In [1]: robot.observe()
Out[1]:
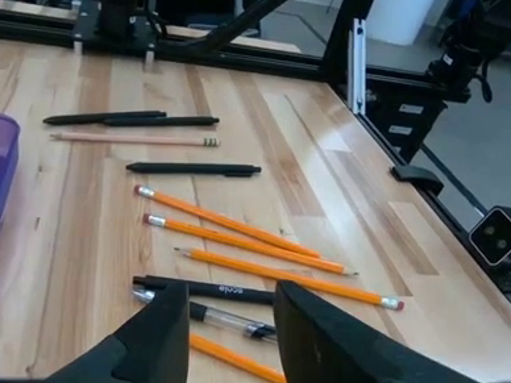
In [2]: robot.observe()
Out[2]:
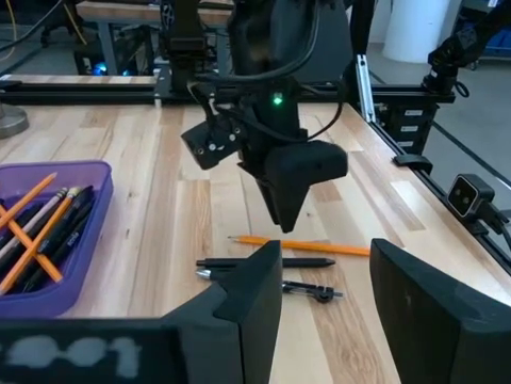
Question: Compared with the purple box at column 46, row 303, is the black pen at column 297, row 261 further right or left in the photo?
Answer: Right

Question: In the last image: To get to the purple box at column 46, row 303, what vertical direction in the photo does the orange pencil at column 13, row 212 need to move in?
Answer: Down

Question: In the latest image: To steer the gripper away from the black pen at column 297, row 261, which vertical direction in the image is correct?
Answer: Up

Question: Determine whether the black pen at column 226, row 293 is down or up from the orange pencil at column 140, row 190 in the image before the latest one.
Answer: Down

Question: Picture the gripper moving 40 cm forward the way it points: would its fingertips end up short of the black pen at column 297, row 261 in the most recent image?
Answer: No

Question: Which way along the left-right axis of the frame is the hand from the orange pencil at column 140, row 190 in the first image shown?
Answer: Right

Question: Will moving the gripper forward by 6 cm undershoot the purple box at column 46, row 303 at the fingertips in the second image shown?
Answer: Yes

